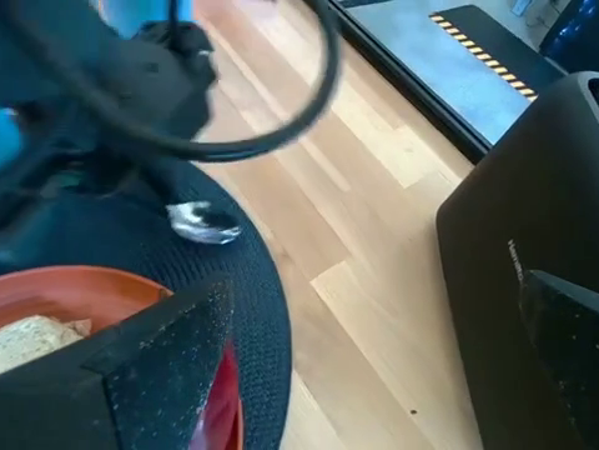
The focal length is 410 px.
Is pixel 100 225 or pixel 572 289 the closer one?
pixel 572 289

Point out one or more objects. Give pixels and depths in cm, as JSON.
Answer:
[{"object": "fruit", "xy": [220, 400], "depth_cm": 20.6}]

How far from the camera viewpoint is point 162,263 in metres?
0.302

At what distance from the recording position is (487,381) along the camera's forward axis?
0.259 meters

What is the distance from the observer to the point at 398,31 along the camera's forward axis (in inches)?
88.59

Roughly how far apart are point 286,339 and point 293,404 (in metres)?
0.043

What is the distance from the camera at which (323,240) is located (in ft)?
1.119

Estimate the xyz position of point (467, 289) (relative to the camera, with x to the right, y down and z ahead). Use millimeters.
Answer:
(127, 48, 296)

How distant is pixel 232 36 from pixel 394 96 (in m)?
0.199

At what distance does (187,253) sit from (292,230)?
0.277 ft

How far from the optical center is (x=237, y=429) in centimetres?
22.4

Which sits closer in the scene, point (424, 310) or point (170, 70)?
point (170, 70)

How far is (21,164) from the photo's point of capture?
21.2cm

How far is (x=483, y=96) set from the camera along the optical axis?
2059 millimetres

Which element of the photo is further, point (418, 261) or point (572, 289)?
point (418, 261)

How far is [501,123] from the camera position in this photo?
196.0 cm

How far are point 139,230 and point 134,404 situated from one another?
264 mm

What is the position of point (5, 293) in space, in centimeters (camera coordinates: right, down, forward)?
(-16.8, 3.9, 24.8)
